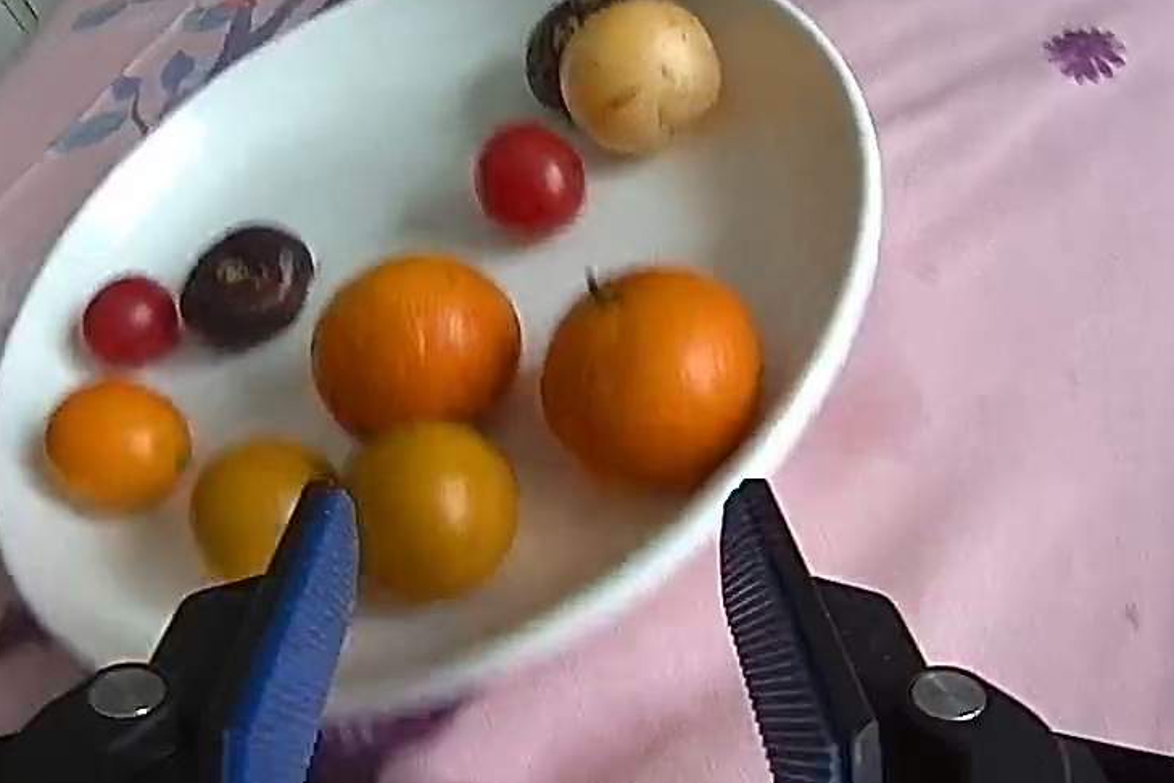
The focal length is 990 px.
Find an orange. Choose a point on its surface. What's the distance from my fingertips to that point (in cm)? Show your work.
Where the fingertips would meet: pixel (550, 529), depth ~ 12.9 cm
Orange: pixel (421, 339), depth ~ 20.4 cm
Forward = object depth - fingertip depth = 20.4 - 12.9 = 7.5 cm
Right of the fingertips ~ -2.6 cm
Down from the fingertips ~ -1.9 cm
Straight-line distance = sqrt(forward**2 + right**2 + down**2) = sqrt(7.5**2 + (-2.6)**2 + (-1.9)**2) = 8.2 cm
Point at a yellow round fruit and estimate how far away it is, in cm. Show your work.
Location: (430, 492)
Edges: (419, 423), (453, 595)
Apparent size = sqrt((453 - 419)**2 + (595 - 423)**2) = 175 px
Actual size ~ 3.4 cm
Distance = focal length * actual size / apparent size = 990 * 3.4 / 175 = 19.2 cm
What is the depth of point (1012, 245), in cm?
22.5
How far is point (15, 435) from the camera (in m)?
0.257
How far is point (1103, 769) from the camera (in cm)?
6.7
